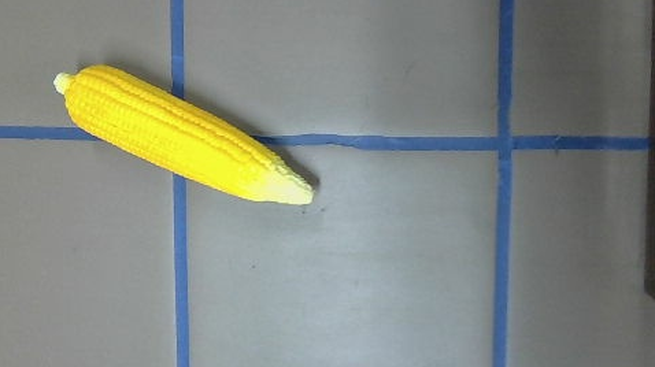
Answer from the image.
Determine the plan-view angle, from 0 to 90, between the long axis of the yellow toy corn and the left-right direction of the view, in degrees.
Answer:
25
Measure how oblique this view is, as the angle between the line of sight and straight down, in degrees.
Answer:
13
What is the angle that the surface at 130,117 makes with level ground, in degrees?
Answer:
4
